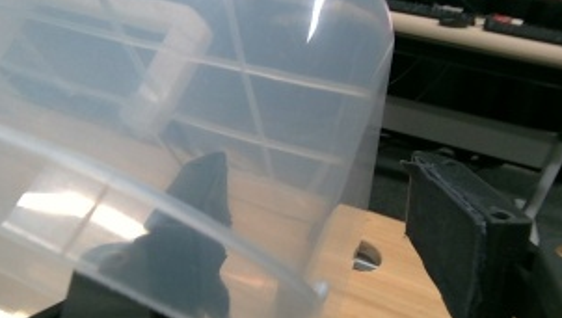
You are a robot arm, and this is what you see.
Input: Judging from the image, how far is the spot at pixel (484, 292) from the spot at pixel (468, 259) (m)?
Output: Around 0.006 m, point to point.
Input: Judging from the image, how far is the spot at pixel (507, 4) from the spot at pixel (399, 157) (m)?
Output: Around 0.837 m, point to point.
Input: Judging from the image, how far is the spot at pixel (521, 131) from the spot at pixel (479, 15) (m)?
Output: Around 0.465 m, point to point.
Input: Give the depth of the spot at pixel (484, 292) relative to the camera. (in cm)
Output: 7.3 cm, roughly.
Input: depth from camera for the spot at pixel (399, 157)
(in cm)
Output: 201.8 cm.
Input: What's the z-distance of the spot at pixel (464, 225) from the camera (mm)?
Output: It's roughly 76 mm from the lens.
